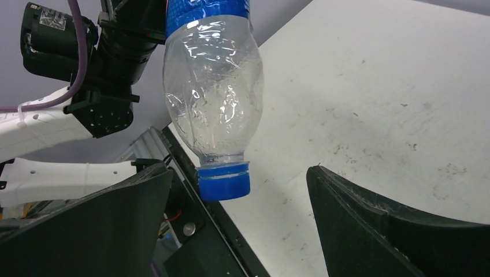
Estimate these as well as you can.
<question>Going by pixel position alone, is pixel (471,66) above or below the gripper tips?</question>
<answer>above</answer>
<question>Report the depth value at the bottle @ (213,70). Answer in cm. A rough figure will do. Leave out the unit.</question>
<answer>13</answer>
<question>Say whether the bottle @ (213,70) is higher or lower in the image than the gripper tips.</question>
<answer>higher</answer>
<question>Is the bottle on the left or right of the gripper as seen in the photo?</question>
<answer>left</answer>
